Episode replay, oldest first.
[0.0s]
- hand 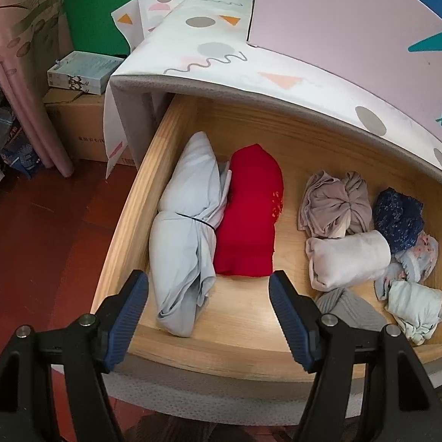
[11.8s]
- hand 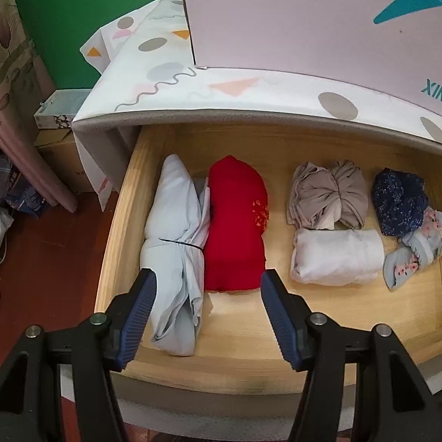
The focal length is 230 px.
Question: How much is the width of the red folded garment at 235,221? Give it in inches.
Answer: ~2.1in.

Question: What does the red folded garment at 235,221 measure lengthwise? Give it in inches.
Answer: ~4.8in.

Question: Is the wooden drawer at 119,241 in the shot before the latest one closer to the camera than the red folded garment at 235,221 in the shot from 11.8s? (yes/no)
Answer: Yes.

